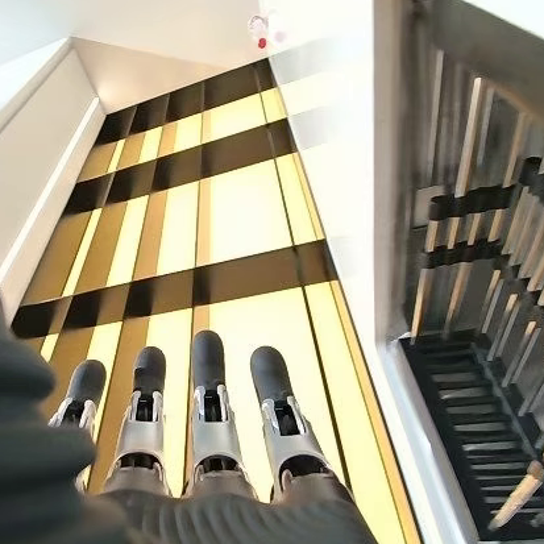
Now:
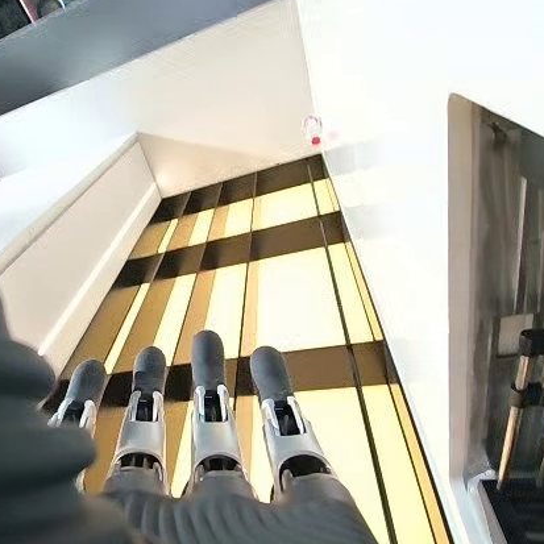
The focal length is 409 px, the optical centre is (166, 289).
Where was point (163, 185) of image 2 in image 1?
[106, 99]
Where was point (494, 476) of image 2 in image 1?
[409, 334]
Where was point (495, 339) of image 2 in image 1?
[412, 211]
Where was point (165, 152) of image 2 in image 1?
[104, 61]
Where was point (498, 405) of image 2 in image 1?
[414, 272]
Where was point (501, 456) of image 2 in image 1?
[414, 314]
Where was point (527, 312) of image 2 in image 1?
[440, 184]
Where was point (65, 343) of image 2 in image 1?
[21, 271]
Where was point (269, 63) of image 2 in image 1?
out of view
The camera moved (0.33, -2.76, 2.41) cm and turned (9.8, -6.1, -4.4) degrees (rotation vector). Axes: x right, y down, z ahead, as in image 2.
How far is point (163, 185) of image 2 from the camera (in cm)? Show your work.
In image 1: (106, 99)
Lens distortion: small
Corrected for the turn = (106, 99) rotated by (-9.8, 6.1, 4.4) degrees = (163, 178)
Disparity in y = 178 - 185 = -7 px, too small to triangulate
Depth by eye ≈ 212.8 cm
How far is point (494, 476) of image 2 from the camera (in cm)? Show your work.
In image 1: (409, 334)
Lens distortion: too large to triangulate
Depth by eye ≈ 42.2 cm
